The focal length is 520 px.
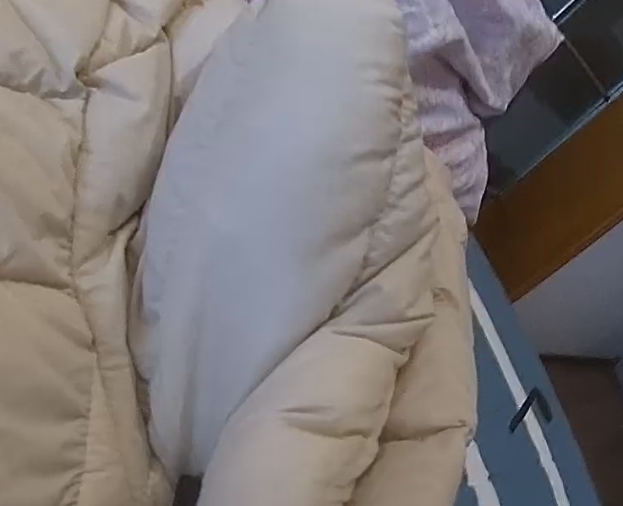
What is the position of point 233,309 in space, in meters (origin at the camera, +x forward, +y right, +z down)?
(0.095, -0.014, 0.010)

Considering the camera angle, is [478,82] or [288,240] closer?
[288,240]

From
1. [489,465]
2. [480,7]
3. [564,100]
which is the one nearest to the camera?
[489,465]

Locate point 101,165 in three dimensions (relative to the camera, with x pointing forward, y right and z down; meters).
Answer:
(0.129, -0.054, -0.025)

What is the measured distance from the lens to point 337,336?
0.088 metres

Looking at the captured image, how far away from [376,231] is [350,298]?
0.013 m

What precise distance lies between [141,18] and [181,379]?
0.109 meters

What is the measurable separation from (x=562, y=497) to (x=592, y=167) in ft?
4.295

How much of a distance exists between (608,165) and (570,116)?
18.6 cm

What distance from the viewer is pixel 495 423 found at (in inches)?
14.66

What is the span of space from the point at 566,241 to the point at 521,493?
1312mm

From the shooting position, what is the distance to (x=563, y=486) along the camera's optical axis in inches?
15.32

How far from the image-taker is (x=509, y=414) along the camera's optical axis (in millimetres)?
397

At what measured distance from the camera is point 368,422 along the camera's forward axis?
8.4 centimetres

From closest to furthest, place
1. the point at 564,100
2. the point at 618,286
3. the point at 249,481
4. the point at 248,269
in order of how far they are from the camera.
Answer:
the point at 249,481 → the point at 248,269 → the point at 564,100 → the point at 618,286

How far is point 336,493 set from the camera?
7.7 centimetres

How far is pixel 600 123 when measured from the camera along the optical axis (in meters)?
1.400

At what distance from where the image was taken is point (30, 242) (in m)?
0.121

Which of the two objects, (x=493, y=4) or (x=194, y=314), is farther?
(x=493, y=4)

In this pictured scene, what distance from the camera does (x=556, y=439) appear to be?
43.3cm

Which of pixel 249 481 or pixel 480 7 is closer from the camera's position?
pixel 249 481

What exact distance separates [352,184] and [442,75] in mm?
438

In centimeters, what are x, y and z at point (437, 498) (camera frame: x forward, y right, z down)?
(8.3, 2.3, 4.2)
